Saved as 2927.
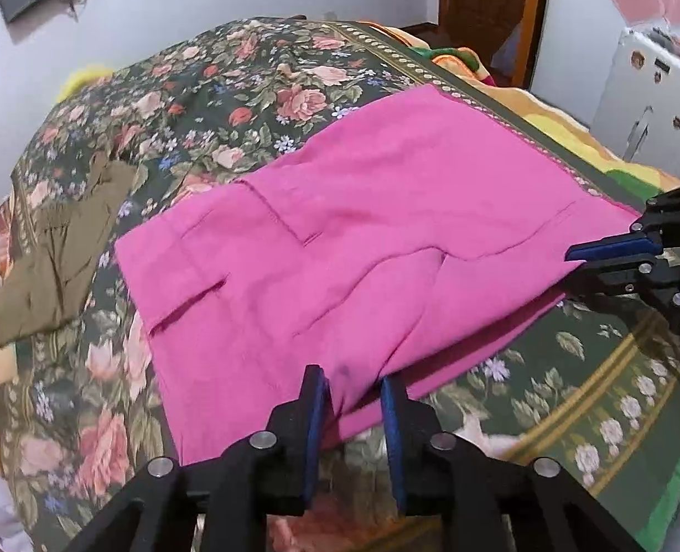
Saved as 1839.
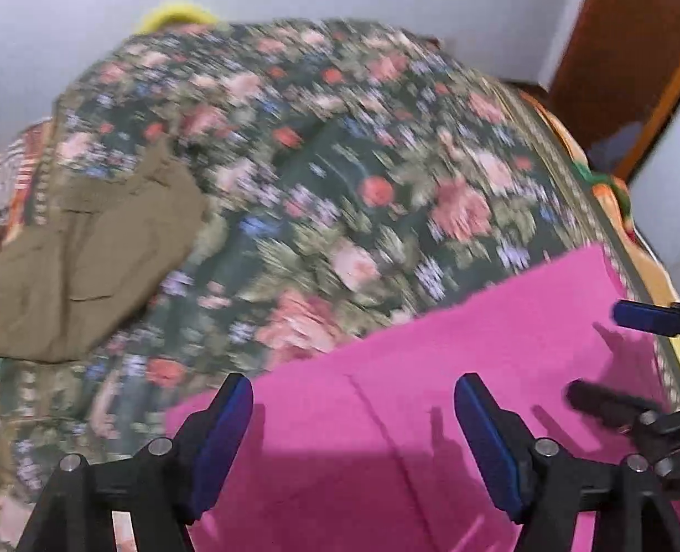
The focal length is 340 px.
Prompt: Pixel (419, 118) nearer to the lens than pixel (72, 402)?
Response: No.

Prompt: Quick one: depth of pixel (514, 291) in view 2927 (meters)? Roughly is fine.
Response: 0.15

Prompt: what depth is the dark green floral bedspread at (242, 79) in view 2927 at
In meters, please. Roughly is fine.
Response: 0.38

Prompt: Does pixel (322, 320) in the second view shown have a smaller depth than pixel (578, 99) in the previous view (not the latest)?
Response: Yes.

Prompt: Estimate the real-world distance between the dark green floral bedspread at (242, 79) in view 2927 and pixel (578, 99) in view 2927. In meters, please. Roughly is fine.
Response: 1.31

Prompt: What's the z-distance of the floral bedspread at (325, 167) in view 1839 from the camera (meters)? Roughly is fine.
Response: 0.26

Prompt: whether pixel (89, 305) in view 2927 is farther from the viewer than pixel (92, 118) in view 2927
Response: No.

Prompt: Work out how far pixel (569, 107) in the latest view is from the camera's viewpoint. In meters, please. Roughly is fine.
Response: 1.61

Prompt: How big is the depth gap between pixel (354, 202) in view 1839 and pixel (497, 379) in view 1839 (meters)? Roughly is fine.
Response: 0.08

